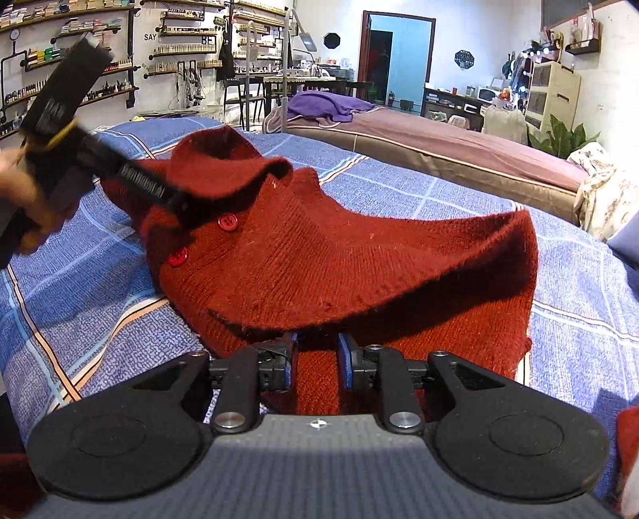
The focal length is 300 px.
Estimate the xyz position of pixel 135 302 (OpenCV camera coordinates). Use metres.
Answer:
(-0.153, 0.033, 0.207)

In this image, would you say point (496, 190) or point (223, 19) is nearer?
point (496, 190)

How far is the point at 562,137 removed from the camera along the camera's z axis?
1.374 meters

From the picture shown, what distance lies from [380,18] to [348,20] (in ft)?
1.809

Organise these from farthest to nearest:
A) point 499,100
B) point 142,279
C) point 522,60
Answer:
point 499,100, point 522,60, point 142,279

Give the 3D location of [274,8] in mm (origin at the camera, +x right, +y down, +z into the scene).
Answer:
(-752, -3962, 3369)

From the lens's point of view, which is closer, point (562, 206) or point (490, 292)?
point (490, 292)

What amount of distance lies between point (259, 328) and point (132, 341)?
111mm

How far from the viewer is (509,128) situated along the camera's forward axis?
5.759 ft

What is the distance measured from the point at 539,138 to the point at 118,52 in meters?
3.714

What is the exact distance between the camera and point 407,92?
438.1 centimetres

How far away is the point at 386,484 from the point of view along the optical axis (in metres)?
0.040

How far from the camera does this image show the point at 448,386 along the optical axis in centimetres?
6.7

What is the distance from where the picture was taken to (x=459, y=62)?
364.4cm

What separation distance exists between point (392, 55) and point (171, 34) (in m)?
3.495

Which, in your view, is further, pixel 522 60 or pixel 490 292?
pixel 522 60

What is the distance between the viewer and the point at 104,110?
2.007 metres

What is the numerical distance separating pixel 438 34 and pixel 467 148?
14.601 feet

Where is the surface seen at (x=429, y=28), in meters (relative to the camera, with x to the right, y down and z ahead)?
(1.725, -3.778, 3.491)

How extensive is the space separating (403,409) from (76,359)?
22.7 cm

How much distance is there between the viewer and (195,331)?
0.195 metres

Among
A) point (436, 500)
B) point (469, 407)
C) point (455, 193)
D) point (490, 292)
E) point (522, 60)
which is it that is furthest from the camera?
point (522, 60)

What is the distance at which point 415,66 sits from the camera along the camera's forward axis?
402.5 centimetres
